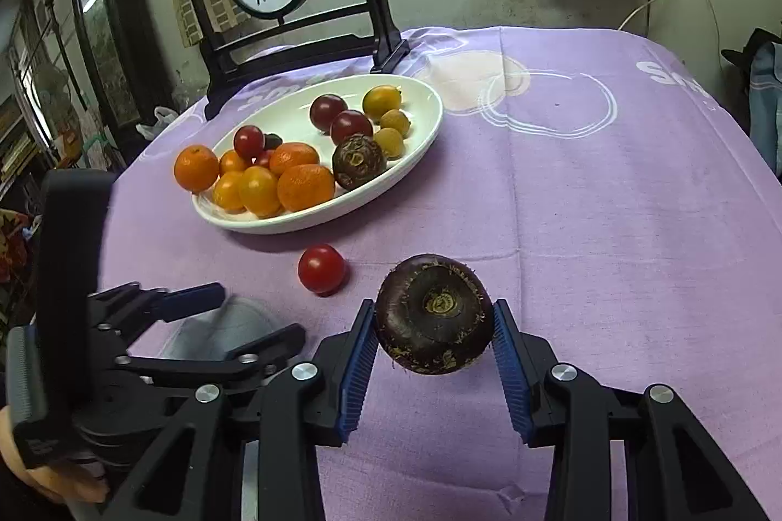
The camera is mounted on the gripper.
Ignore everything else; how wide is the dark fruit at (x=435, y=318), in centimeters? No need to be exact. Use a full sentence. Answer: To grasp the dark fruit at (x=435, y=318), the gripper must open about 4 centimeters.
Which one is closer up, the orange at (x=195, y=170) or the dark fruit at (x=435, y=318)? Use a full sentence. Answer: Comparing the orange at (x=195, y=170) and the dark fruit at (x=435, y=318), the smaller distance from the camera belongs to the dark fruit.
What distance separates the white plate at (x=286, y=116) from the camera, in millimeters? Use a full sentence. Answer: The white plate at (x=286, y=116) is at a depth of 368 millimeters.
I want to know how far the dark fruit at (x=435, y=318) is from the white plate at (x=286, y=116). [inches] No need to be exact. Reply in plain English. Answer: Straight-line distance, the dark fruit at (x=435, y=318) to the white plate at (x=286, y=116): 14 inches.
